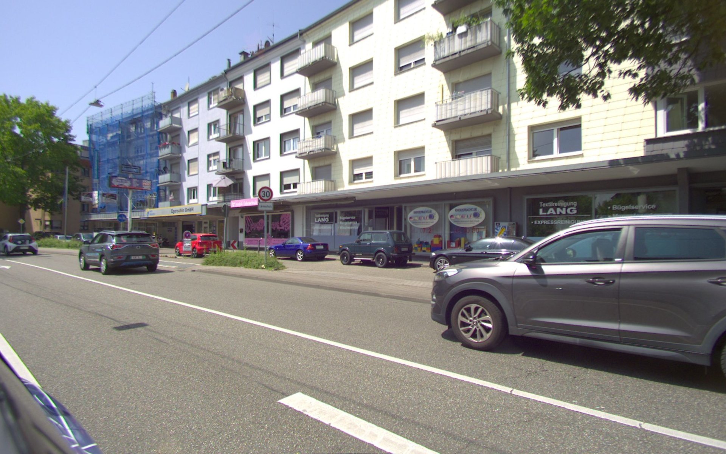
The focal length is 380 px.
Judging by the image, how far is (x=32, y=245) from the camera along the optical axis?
84.2 ft

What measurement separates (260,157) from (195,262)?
12.9 meters

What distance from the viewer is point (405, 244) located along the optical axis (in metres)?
17.0

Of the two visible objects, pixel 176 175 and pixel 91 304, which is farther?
pixel 176 175

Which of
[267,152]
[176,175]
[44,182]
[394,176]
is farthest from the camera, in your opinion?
[44,182]

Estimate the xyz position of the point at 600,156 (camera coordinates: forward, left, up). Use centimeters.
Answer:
(1407, -906, 250)

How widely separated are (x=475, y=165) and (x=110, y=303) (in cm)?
1404

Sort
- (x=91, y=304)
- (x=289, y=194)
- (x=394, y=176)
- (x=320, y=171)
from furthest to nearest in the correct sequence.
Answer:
(x=289, y=194) → (x=320, y=171) → (x=394, y=176) → (x=91, y=304)

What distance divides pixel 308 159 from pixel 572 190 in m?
16.3

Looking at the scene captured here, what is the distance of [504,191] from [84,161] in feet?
216

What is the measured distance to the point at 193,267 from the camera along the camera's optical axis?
17535mm

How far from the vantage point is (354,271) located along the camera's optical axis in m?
15.8

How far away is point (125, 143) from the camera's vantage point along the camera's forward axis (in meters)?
44.6

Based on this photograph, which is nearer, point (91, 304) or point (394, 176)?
point (91, 304)

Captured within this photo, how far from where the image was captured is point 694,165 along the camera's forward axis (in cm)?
1158

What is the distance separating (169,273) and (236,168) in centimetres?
1724

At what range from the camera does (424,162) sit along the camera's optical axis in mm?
20269

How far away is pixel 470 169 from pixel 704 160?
25.1ft

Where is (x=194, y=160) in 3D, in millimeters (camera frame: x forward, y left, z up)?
(37428, 16104, 6245)

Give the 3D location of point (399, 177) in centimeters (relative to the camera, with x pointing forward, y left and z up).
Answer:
(2096, -235, 259)

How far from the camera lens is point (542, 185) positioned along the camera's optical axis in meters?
15.6

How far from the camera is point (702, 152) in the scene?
10719mm
